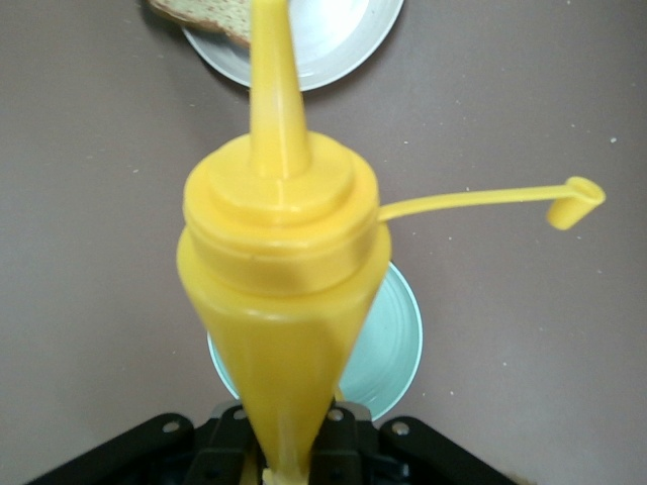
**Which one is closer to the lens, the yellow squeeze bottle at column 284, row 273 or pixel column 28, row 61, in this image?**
The yellow squeeze bottle at column 284, row 273 is the nearer one.

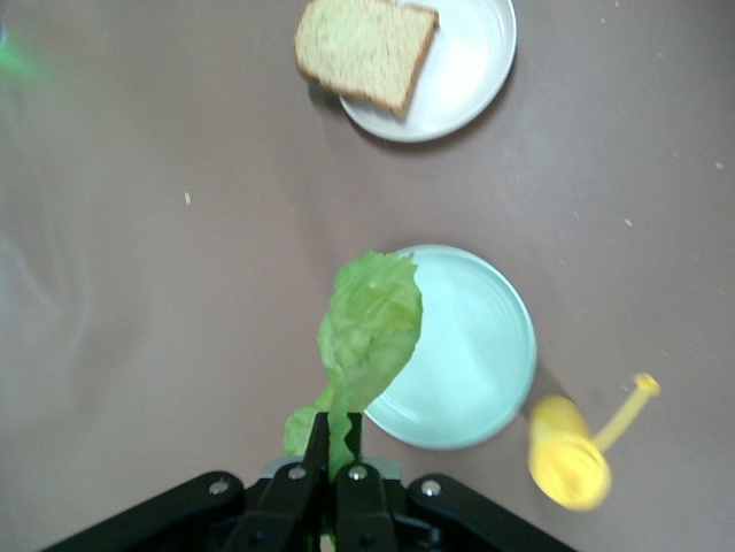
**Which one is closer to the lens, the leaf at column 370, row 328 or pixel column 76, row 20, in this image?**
The leaf at column 370, row 328 is the nearer one.

